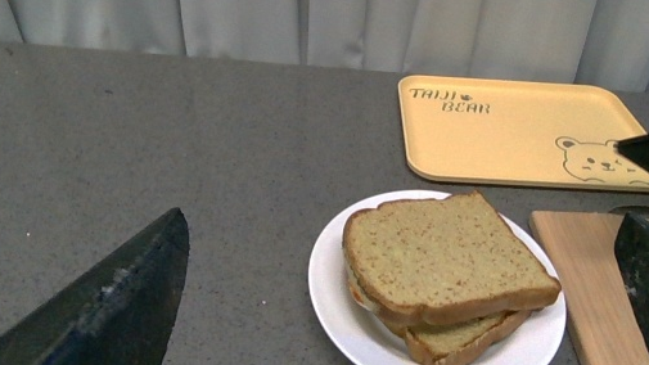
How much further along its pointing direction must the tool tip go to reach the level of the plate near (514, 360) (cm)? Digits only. 14.9
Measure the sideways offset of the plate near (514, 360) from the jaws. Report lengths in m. right 0.104
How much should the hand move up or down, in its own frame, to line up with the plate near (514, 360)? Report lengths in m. down 0.247
